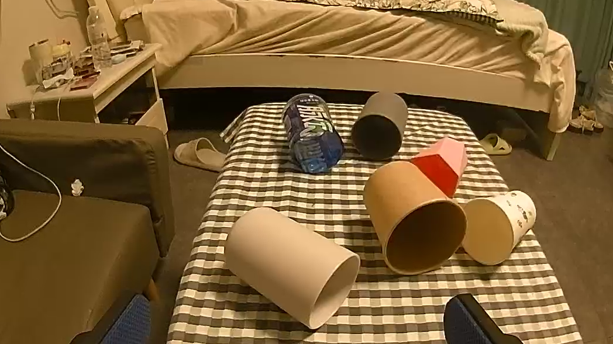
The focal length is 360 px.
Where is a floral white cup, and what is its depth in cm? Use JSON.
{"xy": [500, 226], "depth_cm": 30.8}
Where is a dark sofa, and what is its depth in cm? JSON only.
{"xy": [17, 250], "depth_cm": 58.7}
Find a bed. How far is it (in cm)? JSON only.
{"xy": [339, 28], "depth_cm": 121.4}
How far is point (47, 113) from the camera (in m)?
0.849
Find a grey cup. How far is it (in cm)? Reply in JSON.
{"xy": [378, 126], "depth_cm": 46.7}
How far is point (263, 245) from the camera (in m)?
0.281
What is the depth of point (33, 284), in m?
0.529
